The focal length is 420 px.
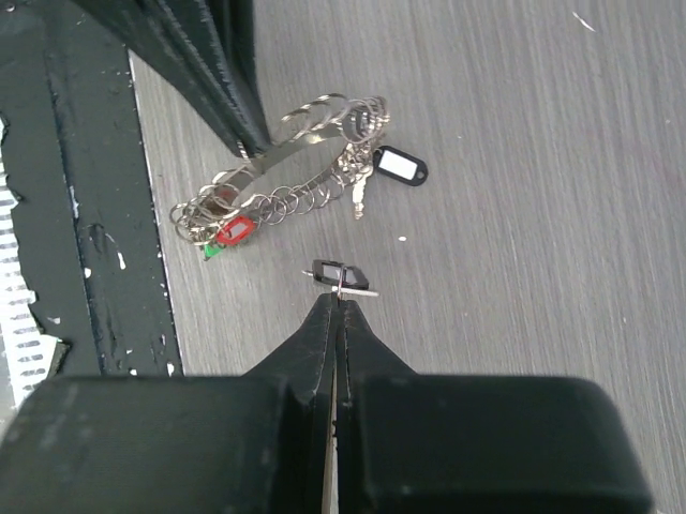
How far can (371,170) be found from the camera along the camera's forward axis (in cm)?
33.2

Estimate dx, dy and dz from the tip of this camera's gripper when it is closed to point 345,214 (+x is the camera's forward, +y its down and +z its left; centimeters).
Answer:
(18.7, -5.1, -0.4)

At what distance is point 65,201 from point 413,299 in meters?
0.28

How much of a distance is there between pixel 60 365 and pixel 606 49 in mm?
508

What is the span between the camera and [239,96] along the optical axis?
0.535 feet

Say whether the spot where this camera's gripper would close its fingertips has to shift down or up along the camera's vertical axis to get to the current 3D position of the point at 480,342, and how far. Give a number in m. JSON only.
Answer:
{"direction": "down", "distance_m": 0.053}

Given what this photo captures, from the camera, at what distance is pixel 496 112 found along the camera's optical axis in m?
0.34

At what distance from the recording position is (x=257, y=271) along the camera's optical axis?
331 millimetres

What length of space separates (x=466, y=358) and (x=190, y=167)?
10.62 inches

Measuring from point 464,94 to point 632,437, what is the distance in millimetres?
326

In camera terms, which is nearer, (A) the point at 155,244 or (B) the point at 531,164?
(A) the point at 155,244

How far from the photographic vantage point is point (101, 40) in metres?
0.32

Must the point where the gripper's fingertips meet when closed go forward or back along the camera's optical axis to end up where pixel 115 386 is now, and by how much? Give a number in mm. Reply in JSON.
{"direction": "back", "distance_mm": 115}

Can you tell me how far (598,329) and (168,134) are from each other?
1.270 ft

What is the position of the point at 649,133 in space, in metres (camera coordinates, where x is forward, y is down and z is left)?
(0.354, -0.105, -0.260)

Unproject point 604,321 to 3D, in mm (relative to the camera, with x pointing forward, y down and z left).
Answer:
(354, 56, -221)

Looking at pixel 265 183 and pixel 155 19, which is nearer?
pixel 155 19

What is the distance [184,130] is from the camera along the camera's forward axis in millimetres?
325

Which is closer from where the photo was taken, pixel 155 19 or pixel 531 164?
pixel 155 19

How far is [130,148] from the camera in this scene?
322 millimetres

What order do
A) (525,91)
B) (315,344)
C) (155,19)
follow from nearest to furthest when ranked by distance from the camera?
(315,344) < (155,19) < (525,91)

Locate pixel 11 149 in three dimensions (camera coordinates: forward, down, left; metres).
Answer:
(0.313, -0.081, 0.252)

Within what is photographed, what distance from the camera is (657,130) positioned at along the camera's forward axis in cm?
35.5

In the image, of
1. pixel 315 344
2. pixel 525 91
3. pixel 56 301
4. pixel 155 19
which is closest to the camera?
pixel 315 344

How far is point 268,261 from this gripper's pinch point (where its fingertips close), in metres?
0.19

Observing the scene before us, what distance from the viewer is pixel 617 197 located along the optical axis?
35.3cm

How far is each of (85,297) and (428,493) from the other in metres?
0.35
